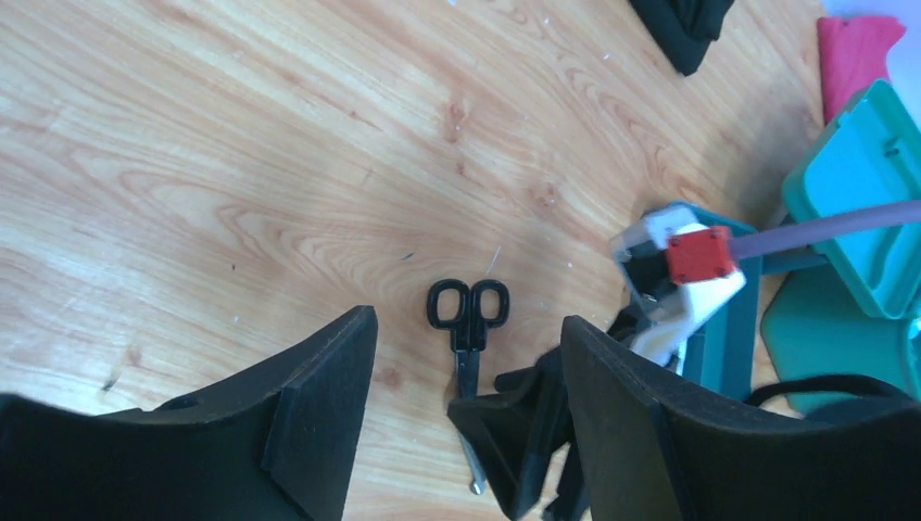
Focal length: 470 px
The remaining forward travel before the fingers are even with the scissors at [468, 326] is 8.7 cm.
